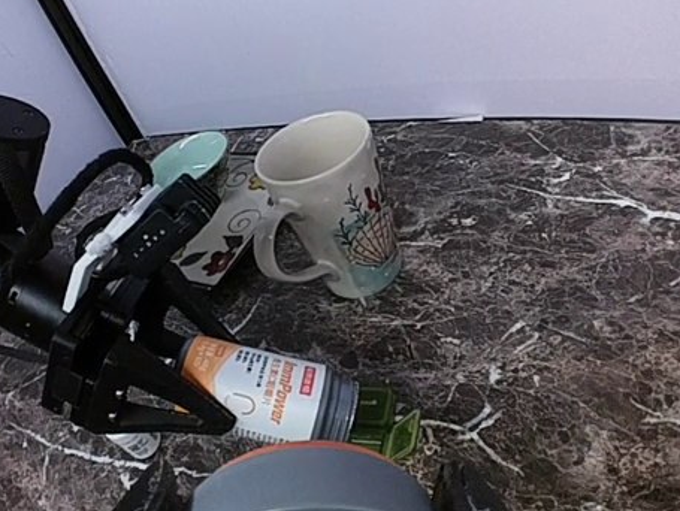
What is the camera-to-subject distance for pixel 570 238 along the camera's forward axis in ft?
1.352

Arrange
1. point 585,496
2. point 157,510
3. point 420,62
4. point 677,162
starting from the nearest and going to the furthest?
point 157,510, point 585,496, point 677,162, point 420,62

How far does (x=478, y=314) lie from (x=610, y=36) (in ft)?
1.105

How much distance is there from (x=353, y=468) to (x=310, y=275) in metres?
0.313

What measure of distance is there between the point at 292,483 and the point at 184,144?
1.976ft

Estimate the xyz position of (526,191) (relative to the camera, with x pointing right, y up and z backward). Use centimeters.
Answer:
(18.0, 5.9, -46.8)

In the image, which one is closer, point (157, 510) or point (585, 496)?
point (157, 510)

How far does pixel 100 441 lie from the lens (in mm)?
410

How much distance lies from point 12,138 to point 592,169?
18.93 inches

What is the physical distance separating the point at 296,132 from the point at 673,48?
40.9 centimetres

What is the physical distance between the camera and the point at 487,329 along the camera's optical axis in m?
0.381

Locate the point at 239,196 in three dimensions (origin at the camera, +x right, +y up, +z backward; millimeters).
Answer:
(-119, 70, -601)

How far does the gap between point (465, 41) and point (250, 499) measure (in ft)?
1.874

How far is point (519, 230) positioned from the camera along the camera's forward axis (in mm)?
439

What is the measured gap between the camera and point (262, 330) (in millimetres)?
453

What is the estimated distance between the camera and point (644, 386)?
0.991 feet

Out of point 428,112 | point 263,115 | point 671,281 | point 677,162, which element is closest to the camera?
point 671,281

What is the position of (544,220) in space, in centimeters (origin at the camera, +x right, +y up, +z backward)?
(18.4, 3.0, -43.6)

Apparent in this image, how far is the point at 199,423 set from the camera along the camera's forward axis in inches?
10.37

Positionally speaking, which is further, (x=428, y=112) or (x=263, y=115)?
(x=263, y=115)

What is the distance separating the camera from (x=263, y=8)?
611 millimetres

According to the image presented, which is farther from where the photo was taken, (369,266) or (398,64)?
(398,64)

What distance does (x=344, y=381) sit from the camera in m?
0.285
